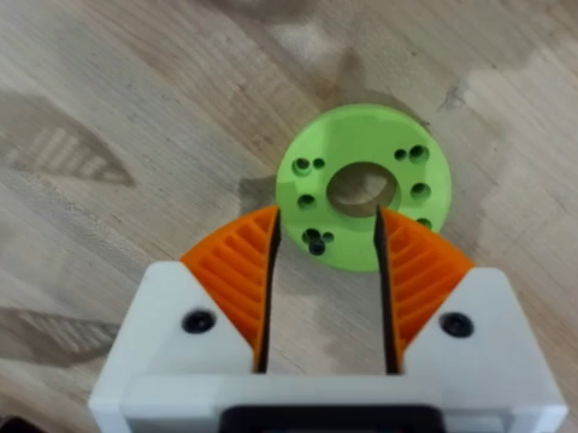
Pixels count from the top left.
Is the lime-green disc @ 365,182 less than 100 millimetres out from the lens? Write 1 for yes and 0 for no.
0

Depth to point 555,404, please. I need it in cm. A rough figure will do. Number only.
10

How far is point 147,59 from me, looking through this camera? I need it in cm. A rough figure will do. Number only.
23

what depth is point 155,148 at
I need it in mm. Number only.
243

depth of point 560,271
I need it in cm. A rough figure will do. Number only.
25

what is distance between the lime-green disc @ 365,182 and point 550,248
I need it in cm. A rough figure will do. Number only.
12

